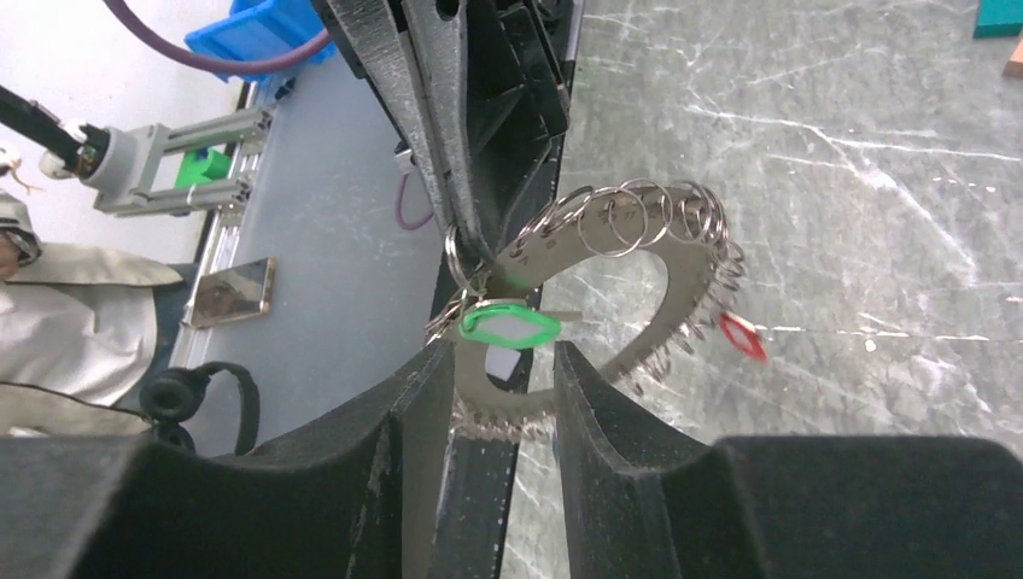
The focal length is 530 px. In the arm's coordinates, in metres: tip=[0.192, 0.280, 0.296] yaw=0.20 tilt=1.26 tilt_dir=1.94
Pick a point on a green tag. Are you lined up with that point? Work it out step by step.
Green tag: at (502, 325)
Where the gripper would land if lowered straight down: (696, 428)
Gap right in the image ~ -0.007 m
Gap up in the image ~ 0.013 m
Image right, in the arm's axes = (cos(yaw), sin(yaw)) = (cos(0.20), sin(0.20)) = (0.980, 0.199)
Image up, in the arm's axes = (-sin(yaw), cos(yaw)) = (-0.199, 0.980)
Move = gap right * image right + gap up * image up = -0.007 * (0.980, 0.199) + 0.013 * (-0.199, 0.980) = (-0.009, 0.011) m
New position = tip + move = (0.192, 0.280) + (-0.009, 0.011) = (0.183, 0.291) m
Distance to move = sqrt((-0.009)**2 + 0.011**2) = 0.014 m
Lined up (within 0.02 m)? 0.014 < 0.02, so yes
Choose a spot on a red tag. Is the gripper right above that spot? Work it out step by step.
Red tag: at (740, 332)
Where the gripper would land if lowered straight down: (696, 428)
Gap right in the image ~ 0.039 m
Gap up in the image ~ 0.069 m
Image right, in the arm's axes = (cos(yaw), sin(yaw)) = (cos(0.20), sin(0.20)) = (0.980, 0.199)
Image up, in the arm's axes = (-sin(yaw), cos(yaw)) = (-0.199, 0.980)
Move = gap right * image right + gap up * image up = 0.039 * (0.980, 0.199) + 0.069 * (-0.199, 0.980) = (0.024, 0.075) m
New position = tip + move = (0.192, 0.280) + (0.024, 0.075) = (0.216, 0.355) m
Distance to move = sqrt(0.024**2 + 0.075**2) = 0.079 m
Lined up (within 0.02 m)? 0.079 >= 0.02, so no
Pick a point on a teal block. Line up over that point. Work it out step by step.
Teal block: at (995, 27)
Where the gripper would land if lowered straight down: (696, 428)
Gap right in the image ~ 0.233 m
Gap up in the image ~ 0.258 m
Image right, in the arm's axes = (cos(yaw), sin(yaw)) = (cos(0.20), sin(0.20)) = (0.980, 0.199)
Image up, in the arm's axes = (-sin(yaw), cos(yaw)) = (-0.199, 0.980)
Move = gap right * image right + gap up * image up = 0.233 * (0.980, 0.199) + 0.258 * (-0.199, 0.980) = (0.177, 0.299) m
New position = tip + move = (0.192, 0.280) + (0.177, 0.299) = (0.369, 0.579) m
Distance to move = sqrt(0.177**2 + 0.299**2) = 0.347 m
Lined up already (within 0.02 m)? 0.347 >= 0.02, so no
